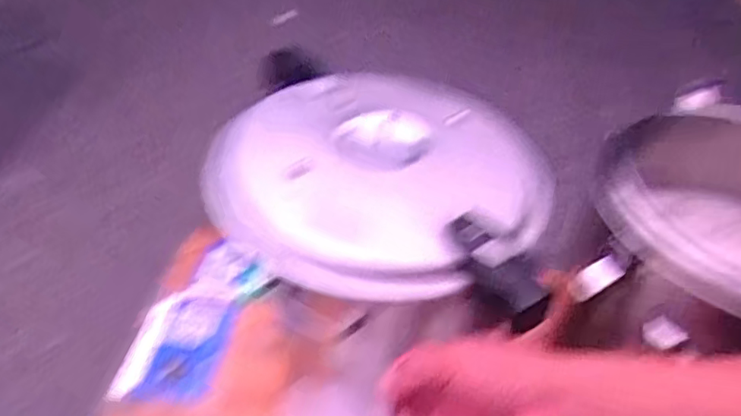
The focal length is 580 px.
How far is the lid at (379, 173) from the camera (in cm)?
60.2
